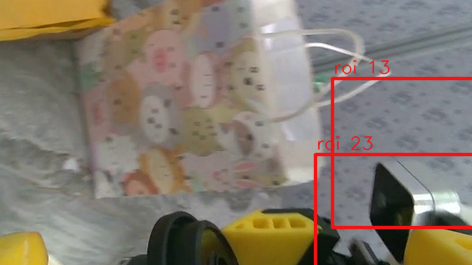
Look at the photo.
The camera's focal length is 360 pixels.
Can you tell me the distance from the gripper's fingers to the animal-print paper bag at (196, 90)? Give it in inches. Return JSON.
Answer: {"value_in": 10.4}
